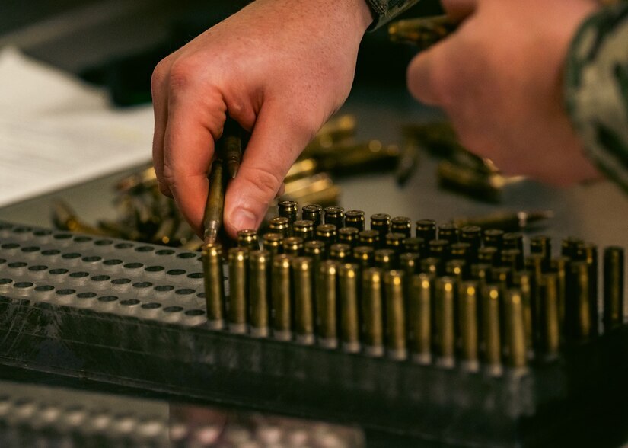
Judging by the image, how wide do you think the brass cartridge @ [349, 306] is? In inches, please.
0.3 inches
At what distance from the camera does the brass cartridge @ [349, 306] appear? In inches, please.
30.2 inches
